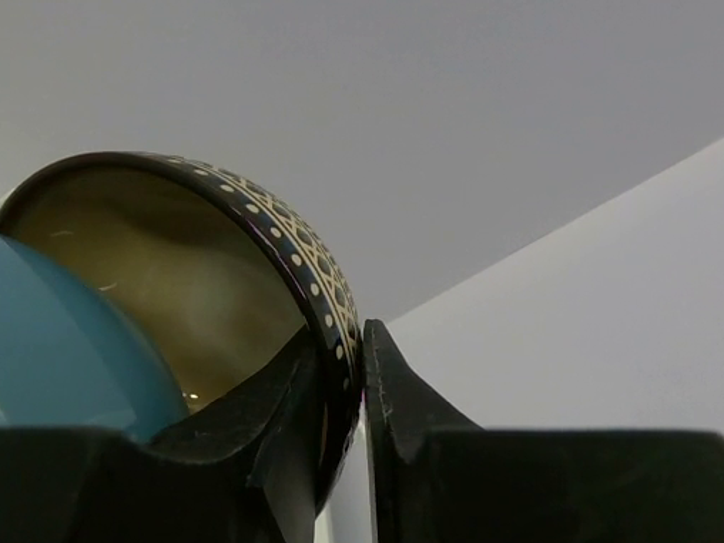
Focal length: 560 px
I wonder if the spot at pixel (233, 134) is further away from the camera than the blue bowl at (10, 337). Answer: yep
Does the spot at pixel (193, 84) appear closer to the camera than the spot at pixel (231, 309) in this picture? Answer: nope
how far past the spot at pixel (136, 14) is the spot at pixel (469, 312), depth-wise
Report lengths in mm. Answer: about 269 millimeters
From this vantage point, how far off is the spot at pixel (218, 302)? Report lengths in mm. Answer: about 170 millimeters
Tell me if the spot at pixel (43, 89) is beyond 100 millimeters from the camera. Answer: yep
How distant is the spot at pixel (193, 84) from the blue bowl at (10, 337)? Report lengths in mm. Answer: about 281 millimeters
